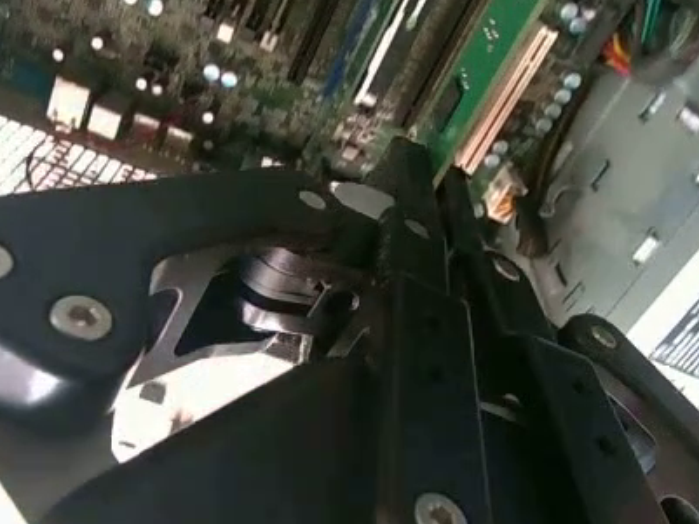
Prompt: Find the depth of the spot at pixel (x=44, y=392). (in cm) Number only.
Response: 7.1

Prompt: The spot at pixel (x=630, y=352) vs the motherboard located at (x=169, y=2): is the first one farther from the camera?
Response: No.

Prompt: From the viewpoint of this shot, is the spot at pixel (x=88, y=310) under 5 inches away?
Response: Yes.

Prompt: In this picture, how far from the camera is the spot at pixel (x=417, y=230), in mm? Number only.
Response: 123

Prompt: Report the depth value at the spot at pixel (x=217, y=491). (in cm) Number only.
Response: 6.8

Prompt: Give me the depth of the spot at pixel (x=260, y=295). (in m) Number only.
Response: 0.114

